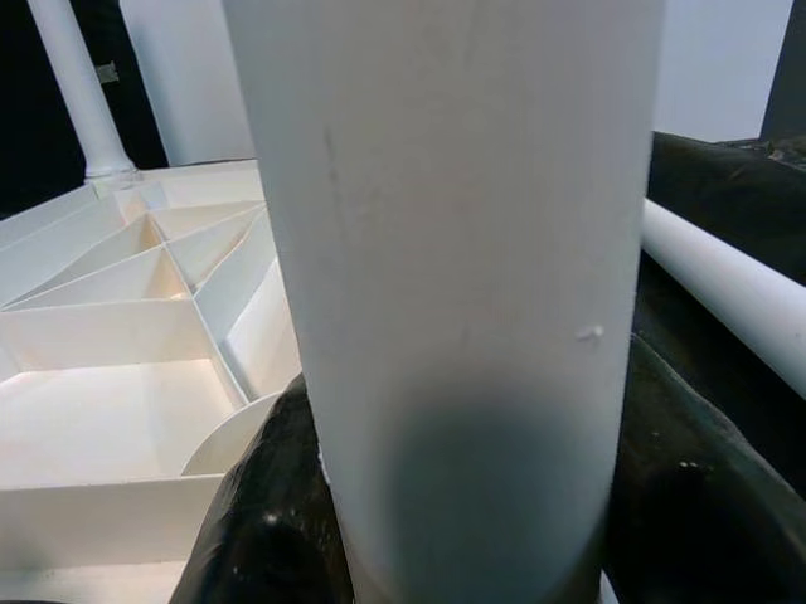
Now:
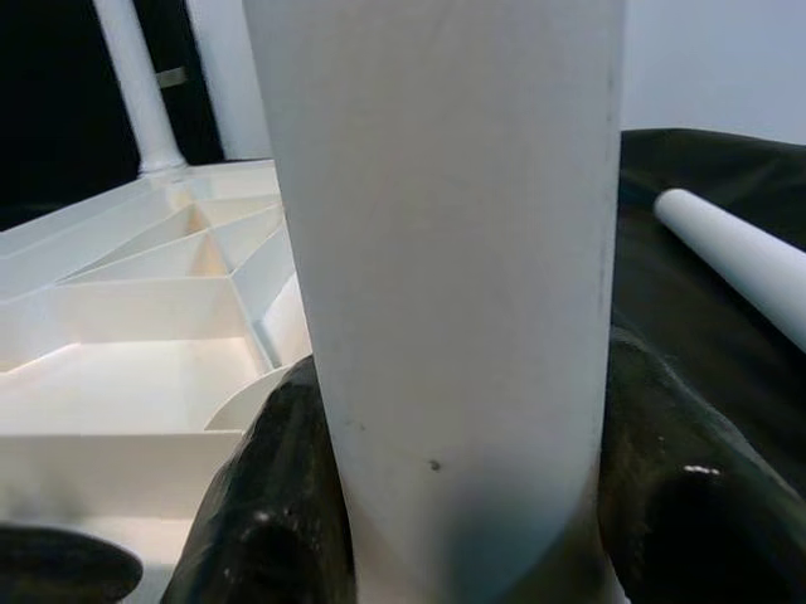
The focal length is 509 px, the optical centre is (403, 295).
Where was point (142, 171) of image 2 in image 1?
[88, 177]
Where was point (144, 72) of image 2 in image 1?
[83, 66]
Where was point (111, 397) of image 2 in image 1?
[70, 437]
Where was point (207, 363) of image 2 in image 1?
[172, 393]
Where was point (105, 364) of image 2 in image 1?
[61, 400]
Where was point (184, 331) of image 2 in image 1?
[145, 358]
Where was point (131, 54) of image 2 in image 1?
[68, 53]
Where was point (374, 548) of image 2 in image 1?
out of view
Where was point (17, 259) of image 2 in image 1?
out of view
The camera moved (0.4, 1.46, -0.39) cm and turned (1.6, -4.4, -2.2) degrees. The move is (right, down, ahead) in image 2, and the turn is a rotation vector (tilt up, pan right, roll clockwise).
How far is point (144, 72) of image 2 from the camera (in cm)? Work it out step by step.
Match in image 1: (83, 66)
Lens distortion: small
Without the rotation = (83, 66) rotated by (-1.6, 4.4, 2.2) degrees = (147, 81)
Disparity in y = 81 − 72 = 9 px, too small to triangulate
Depth ≈ 42.0 cm
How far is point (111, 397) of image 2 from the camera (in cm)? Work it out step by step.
Match in image 1: (70, 437)
Lens distortion: small
Without the rotation = (70, 437) rotated by (-1.6, 4.4, 2.2) degrees = (116, 434)
Disparity in y = 434 − 397 = 37 px
Pixels from centre = 434 − 295 = 139 px
Depth = (focal length × move down − pixels from centre × move ahead) / disparity = (509 × 1.46 − 139 × (-0.39)) / 37 = (743.14 − (-54.21)) / 37 = 797.35 / 37 = 21.6 cm
